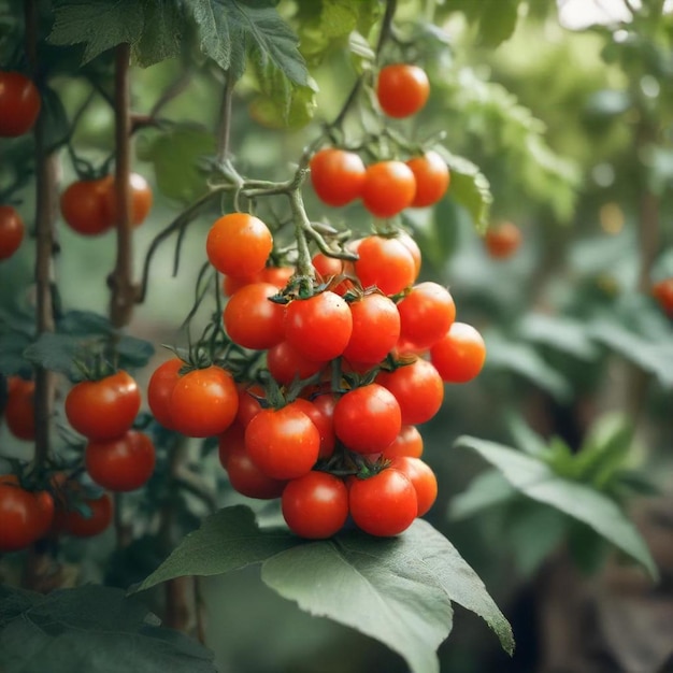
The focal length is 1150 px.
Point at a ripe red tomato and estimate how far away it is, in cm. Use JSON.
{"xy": [283, 442], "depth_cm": 44.6}
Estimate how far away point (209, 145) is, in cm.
59.0
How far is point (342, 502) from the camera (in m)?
0.468
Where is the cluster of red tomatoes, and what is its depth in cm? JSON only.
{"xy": [323, 381], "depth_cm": 49.0}
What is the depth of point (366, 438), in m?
0.454
